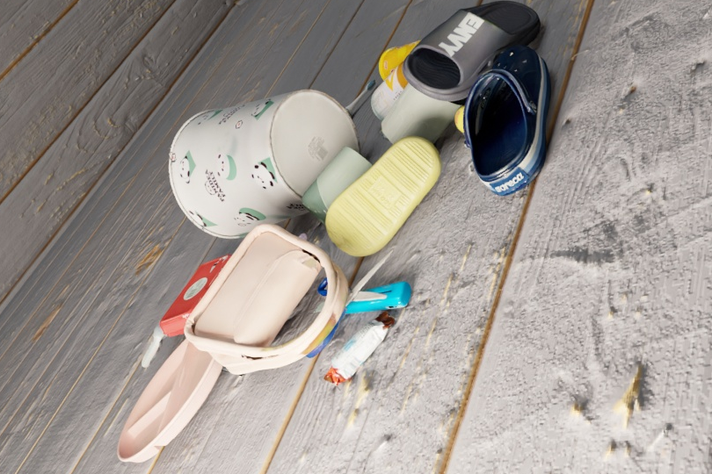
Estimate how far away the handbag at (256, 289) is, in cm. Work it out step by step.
Edges: (315, 245), (227, 371)
Actual size parallel to the image plane ≈ 19.6 cm
Apparent size = √((315 − 227)² + (371 − 245)²) = 154 px
Focal length ≈ 810 px
Depth = focal length × actual size ÷ apparent size = 810 × 19.6 ÷ 154 = 103.1 cm
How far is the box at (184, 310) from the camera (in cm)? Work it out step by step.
Edges: (217, 257), (143, 368)
Actual size parallel to the image plane ≈ 22.0 cm
Apparent size = √((217 − 143)² + (368 − 257)²) = 133 px
Depth = focal length × actual size ÷ apparent size = 810 × 22.0 ÷ 133 = 134.0 cm
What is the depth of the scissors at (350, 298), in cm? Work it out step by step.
Edges: (391, 251), (313, 357)
Actual size parallel to the image plane ≈ 16.1 cm
Apparent size = √((391 − 313)² + (357 − 251)²) = 132 px
Depth = focal length × actual size ÷ apparent size = 810 × 16.1 ÷ 132 = 98.8 cm
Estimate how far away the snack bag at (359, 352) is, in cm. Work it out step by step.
Edges: (388, 312), (327, 381)
Actual size parallel to the image plane ≈ 10.4 cm
Apparent size = √((388 − 327)² + (381 − 312)²) = 92 px
Depth = focal length × actual size ÷ apparent size = 810 × 10.4 ÷ 92 = 91.6 cm
